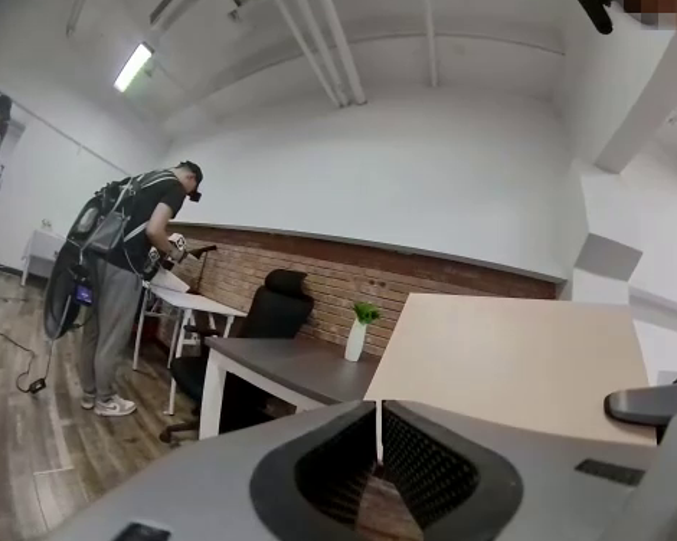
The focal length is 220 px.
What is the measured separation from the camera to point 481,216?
1129 millimetres

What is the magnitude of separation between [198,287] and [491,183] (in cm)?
272.8

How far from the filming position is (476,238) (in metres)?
1.109

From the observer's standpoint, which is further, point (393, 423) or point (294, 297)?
point (294, 297)

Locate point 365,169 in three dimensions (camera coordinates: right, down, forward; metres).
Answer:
(0.180, -0.763, 1.558)

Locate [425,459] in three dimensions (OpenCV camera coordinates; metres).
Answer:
(0.031, 0.074, 0.062)

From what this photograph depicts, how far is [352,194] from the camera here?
153.1 cm

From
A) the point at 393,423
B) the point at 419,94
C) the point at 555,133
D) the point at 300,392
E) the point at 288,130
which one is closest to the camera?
the point at 393,423

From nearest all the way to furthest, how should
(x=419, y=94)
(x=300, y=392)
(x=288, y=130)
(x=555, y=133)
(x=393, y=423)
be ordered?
(x=393, y=423) → (x=300, y=392) → (x=555, y=133) → (x=419, y=94) → (x=288, y=130)

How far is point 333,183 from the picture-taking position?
1.629m

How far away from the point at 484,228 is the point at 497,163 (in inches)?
21.33

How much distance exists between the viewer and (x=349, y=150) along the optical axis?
1.680 metres

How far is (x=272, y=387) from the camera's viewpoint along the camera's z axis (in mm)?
584

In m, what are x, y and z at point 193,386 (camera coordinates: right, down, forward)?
(-0.778, 0.578, 0.976)

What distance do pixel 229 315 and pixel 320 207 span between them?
42.57 inches

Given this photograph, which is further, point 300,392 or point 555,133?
point 555,133

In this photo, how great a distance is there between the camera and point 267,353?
790mm

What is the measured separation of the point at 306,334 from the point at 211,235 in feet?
5.397

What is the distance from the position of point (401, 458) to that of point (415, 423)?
2.5 centimetres

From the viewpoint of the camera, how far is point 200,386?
97.9 centimetres

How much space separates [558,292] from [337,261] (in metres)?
1.487

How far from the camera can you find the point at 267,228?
69.84 inches

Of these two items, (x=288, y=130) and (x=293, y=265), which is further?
(x=288, y=130)
